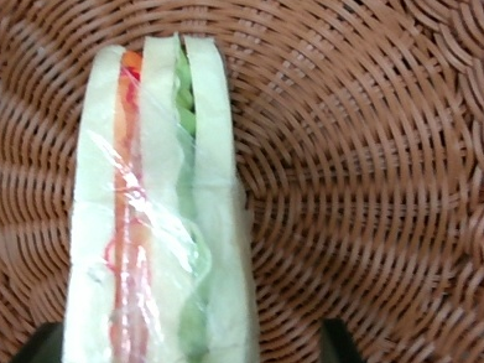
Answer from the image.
Question: How far are the gripper fingertips from the sandwich @ (159, 260) (centimeters)?
Answer: 4.0

